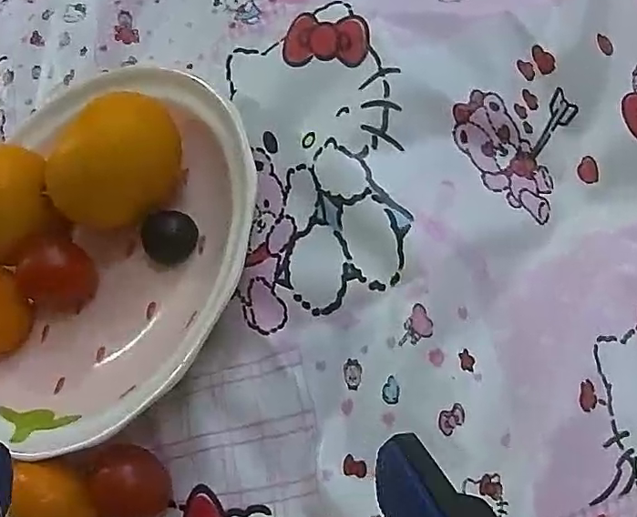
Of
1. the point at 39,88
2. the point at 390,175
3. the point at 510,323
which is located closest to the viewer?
the point at 510,323

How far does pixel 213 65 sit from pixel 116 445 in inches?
7.04

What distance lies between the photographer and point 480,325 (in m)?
0.18

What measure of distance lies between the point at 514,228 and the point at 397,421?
0.08 metres

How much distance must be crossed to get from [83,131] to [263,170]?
78mm

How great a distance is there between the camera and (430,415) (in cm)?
16.9

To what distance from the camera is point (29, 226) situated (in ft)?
0.77

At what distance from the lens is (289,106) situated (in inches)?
8.99

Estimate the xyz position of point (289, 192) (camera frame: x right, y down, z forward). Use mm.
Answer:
(-11, -26, 222)

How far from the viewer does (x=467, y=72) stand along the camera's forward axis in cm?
20.1

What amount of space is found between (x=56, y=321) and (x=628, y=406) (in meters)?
0.24

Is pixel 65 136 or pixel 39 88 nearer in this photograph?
pixel 65 136

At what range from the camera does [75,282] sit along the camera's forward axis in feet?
0.77

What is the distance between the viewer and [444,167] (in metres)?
0.20

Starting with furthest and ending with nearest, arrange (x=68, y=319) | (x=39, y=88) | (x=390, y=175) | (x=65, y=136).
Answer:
(x=39, y=88), (x=68, y=319), (x=65, y=136), (x=390, y=175)

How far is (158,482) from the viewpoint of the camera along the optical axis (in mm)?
186

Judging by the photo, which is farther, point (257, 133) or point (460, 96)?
point (257, 133)

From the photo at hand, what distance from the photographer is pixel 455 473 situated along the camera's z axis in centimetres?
15.6

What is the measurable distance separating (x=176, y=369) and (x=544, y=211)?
5.50 inches

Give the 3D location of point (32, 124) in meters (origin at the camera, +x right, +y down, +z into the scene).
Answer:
(-0.156, -0.078, 0.279)

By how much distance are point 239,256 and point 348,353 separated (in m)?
0.05

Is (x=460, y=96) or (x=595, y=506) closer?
(x=595, y=506)

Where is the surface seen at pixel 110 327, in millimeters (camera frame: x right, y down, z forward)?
(-92, 30, 236)
